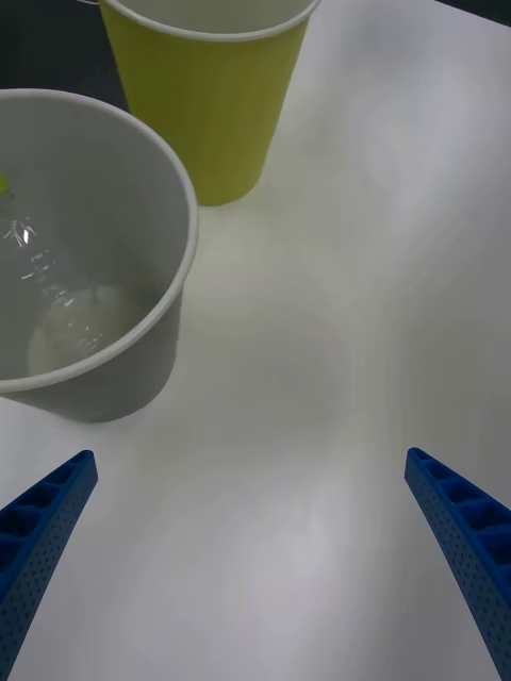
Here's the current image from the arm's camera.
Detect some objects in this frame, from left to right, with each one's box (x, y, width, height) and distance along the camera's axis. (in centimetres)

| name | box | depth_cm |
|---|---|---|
| gray paper cup | [0, 89, 198, 332] | 35.1 |
| clear plastic bottle | [0, 175, 147, 201] | 45.6 |
| yellow paper cup | [100, 0, 219, 205] | 35.3 |

